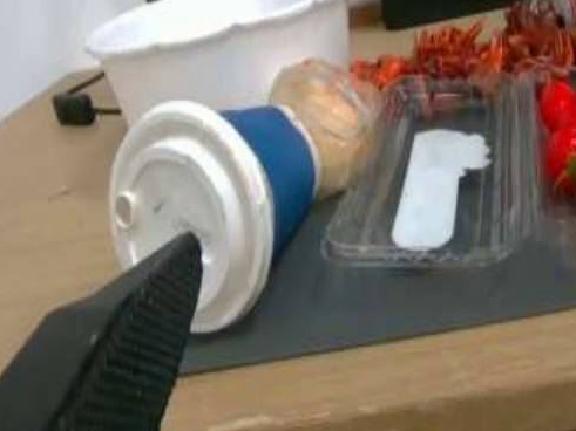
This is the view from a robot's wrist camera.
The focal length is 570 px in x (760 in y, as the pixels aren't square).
[request] what is distance of point column 391, row 190 to the camera
Give it in m. Number only.
[reply] 0.349
[request] I need the actual distance from point column 296, row 39 to point column 425, row 101, not the on-screen one. Give it in m. Number only.
[reply] 0.106
[request] For the log: distance between point column 20, row 83 and point column 374, row 192, in m? Number only.
[reply] 0.749
[request] What's the straight distance from point column 344, row 401 over to point column 218, row 97, in m? Number only.
[reply] 0.219
[request] What depth would a depth sensor at the camera report for point column 296, row 39, in m? Number only.
[reply] 0.410
[request] Check whether the distance from the camera to point column 425, row 101 exceeds 0.2 m. Yes or no?
[reply] Yes.
[request] Checking: how far is point column 344, row 401 from my camera right now, in m? Number only.
[reply] 0.245
